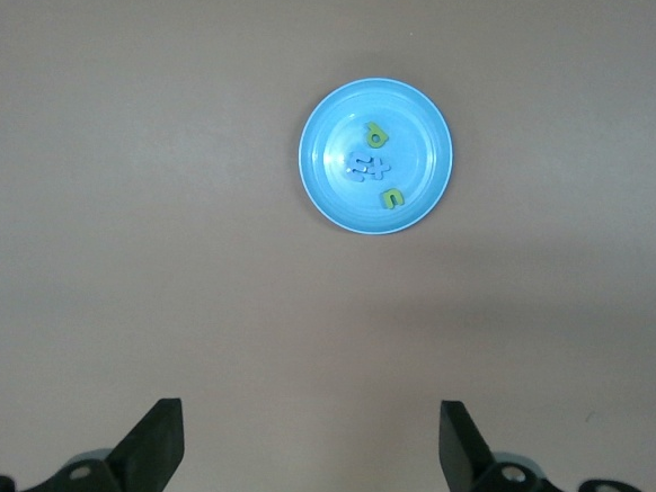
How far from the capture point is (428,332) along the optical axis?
62.0 cm

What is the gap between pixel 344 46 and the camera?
1.901 ft

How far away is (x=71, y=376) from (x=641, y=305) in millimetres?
838

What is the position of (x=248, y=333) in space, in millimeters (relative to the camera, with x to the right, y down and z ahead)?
(-115, 127, 632)

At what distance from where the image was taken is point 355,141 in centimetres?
58.5

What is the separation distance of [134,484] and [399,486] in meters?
0.636

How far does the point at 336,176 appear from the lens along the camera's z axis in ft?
1.944

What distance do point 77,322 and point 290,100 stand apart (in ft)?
1.455

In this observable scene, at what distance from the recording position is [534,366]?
619 millimetres

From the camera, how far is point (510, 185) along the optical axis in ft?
1.939

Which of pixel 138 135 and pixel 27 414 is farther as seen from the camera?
pixel 27 414

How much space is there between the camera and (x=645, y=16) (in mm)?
558

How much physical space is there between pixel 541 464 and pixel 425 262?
360 mm

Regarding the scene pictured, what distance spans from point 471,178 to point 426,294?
0.562ft

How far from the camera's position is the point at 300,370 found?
63.5 cm

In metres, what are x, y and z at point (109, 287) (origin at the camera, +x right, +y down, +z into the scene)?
(-0.314, 0.060, 0.632)

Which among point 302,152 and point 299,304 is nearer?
point 302,152

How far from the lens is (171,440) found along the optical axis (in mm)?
142

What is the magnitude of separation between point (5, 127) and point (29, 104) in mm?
49

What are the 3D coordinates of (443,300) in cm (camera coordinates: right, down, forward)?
(16.4, 7.7, 61.3)

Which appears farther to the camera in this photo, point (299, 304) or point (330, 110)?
point (299, 304)
